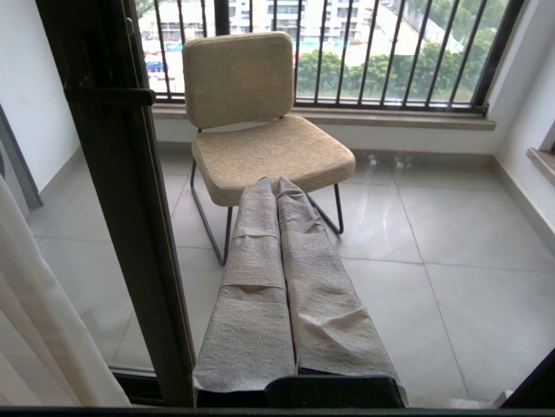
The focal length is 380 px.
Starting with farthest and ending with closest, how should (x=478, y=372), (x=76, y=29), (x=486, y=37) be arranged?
(x=486, y=37), (x=478, y=372), (x=76, y=29)

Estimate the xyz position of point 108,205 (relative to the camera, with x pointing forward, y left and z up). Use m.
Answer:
(0.587, 0.270, 0.003)

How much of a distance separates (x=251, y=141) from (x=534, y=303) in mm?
1218

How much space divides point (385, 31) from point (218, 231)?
120.8 cm

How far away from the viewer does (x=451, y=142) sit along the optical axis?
2.024 m

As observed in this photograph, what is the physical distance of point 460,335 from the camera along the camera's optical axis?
1.351 metres

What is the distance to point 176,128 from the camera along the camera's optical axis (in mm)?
2055

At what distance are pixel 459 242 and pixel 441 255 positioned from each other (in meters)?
0.123

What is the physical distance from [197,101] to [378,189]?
0.974 metres

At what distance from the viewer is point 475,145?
202.1 cm

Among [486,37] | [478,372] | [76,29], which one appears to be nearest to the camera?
[76,29]

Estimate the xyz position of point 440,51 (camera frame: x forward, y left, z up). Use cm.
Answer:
(186.5, -76.4, 73.3)

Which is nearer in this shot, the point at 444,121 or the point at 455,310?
the point at 455,310

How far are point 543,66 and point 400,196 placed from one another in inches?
30.76

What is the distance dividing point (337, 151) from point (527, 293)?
87.3 cm

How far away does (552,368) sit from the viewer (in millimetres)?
844

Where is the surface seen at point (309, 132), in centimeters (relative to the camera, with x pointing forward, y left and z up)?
(164.8, -13.4, 31.9)

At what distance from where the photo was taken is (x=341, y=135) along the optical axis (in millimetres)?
2053

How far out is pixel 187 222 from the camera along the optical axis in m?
1.703

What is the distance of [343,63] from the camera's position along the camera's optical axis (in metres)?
1.923

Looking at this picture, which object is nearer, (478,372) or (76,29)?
(76,29)

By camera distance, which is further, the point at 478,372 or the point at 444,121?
the point at 444,121

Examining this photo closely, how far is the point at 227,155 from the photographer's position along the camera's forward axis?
1489 millimetres
